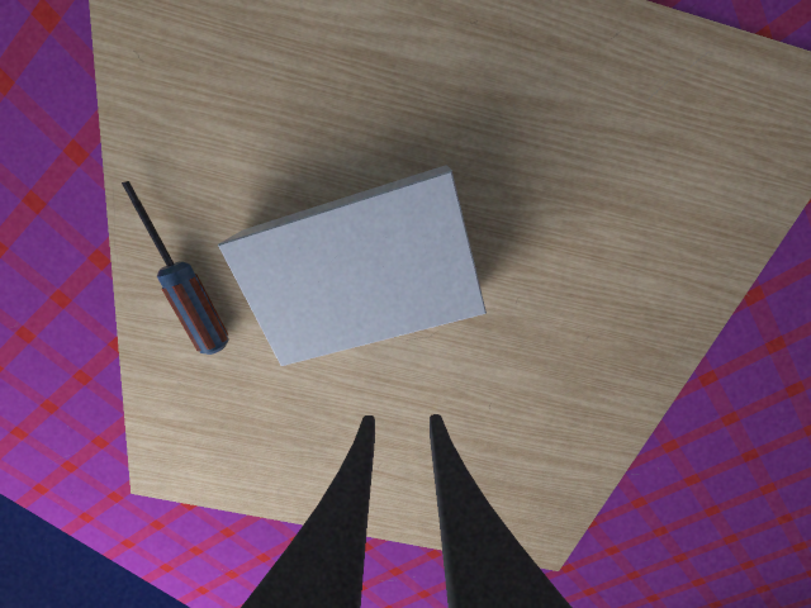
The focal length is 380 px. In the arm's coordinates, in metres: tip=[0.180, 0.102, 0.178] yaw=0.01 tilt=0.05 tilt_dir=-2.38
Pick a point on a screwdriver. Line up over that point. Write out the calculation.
Screwdriver: pixel (185, 293)
Where the gripper would land: (408, 286)
Gap right in the image ≈ -0.129 m
Gap up in the image ≈ -0.011 m
Image right, in the arm's axes = (cos(yaw), sin(yaw)) = (cos(0.01), sin(0.01)) = (1.000, 0.010)
Image up, in the arm's axes = (-sin(yaw), cos(yaw)) = (-0.010, 1.000)
Move = gap right * image right + gap up * image up = -0.129 * (1.000, 0.010) + (-0.011) * (-0.010, 1.000) = (-0.129, -0.012) m
Goal = tip + move = (0.180, 0.102) + (-0.129, -0.012) = (0.051, 0.090) m
Distance to move = sqrt((-0.129)^2 + (-0.012)^2) = 0.130 m
Lined up to begin with (within 0.02 m)? 0.130 >= 0.02, so no
